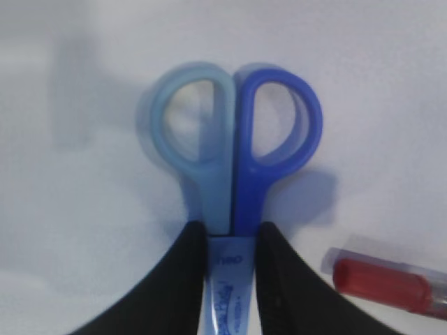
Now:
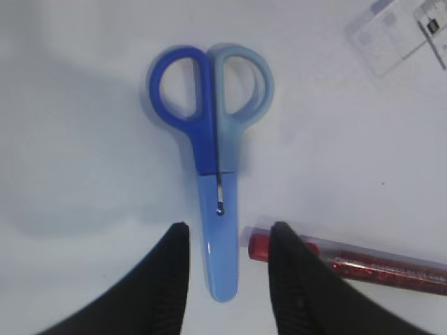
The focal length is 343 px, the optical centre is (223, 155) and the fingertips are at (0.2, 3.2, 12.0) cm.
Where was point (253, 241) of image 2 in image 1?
[342, 269]
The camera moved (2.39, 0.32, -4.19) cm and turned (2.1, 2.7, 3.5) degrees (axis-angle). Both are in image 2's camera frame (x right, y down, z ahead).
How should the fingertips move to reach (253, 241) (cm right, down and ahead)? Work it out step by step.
In image 1: (342, 269)
Lens distortion: small
With the camera's turn undone = (342, 269) rotated by (-2.1, -2.7, -3.5) degrees = (333, 274)
Shift in x = 333 - 253 = 80 px
Pixels from centre = 333 - 223 = 110 px
Depth = (focal length × move right - pixels from centre × move ahead) / shift = (343 × 2.39 - 110 × (-4.19)) / 80 = (819.77 - (-460.9)) / 80 = 1280.67 / 80 = 16.0 cm
Right of the camera = (x - centre x) × depth / focal length = (253 - 223) × 16.0 / 343 = 1.4 cm
Down from the camera = (y - centre y) × depth / focal length = (241 - 155) × 16.0 / 343 = 4.0 cm
From the fingertips = (right, down, depth) - fingertips = (1.4, 4.0, 16.0) - (0.2, 3.2, 12.0) = (1.2, 0.8, 4.0) cm
Between the fingers? no
